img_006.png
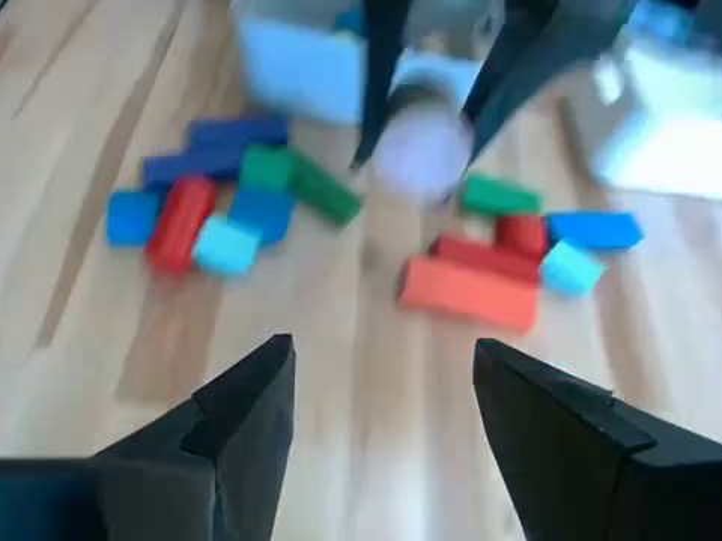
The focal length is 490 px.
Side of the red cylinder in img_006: left.
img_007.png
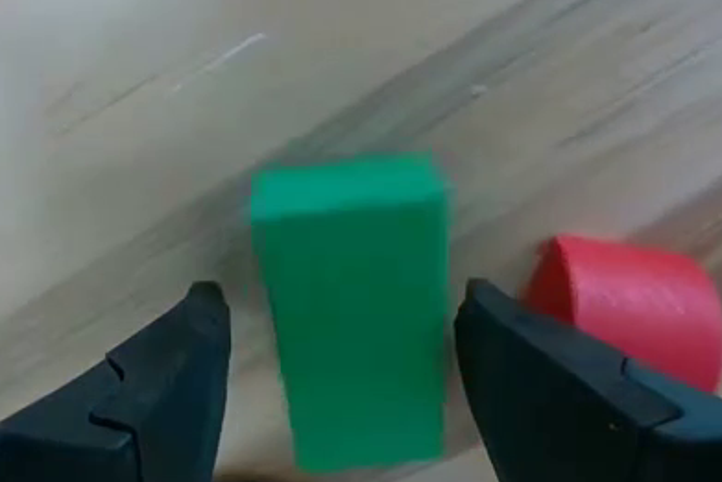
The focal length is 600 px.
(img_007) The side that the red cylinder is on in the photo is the right.
